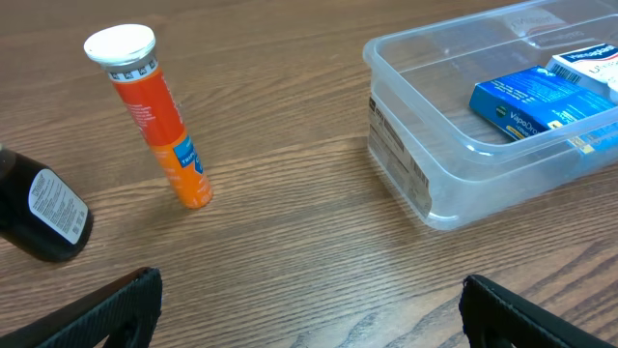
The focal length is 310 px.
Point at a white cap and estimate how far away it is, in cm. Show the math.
Location: (117, 46)
Opposite edges: (86, 53), (153, 36)
Size in pixels = √((153 - 86)² + (53 - 36)²) = 69 px
Real size ≈ 3.3 cm
Depth = focal length × real size / size in pixels = 310 × 3.3 / 69 = 14.8 cm
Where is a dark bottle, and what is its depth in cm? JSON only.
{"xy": [45, 217], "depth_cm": 20.3}
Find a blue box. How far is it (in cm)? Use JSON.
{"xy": [528, 101], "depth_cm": 28.0}
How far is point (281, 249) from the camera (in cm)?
23.4
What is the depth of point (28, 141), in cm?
31.9
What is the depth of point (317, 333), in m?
0.196
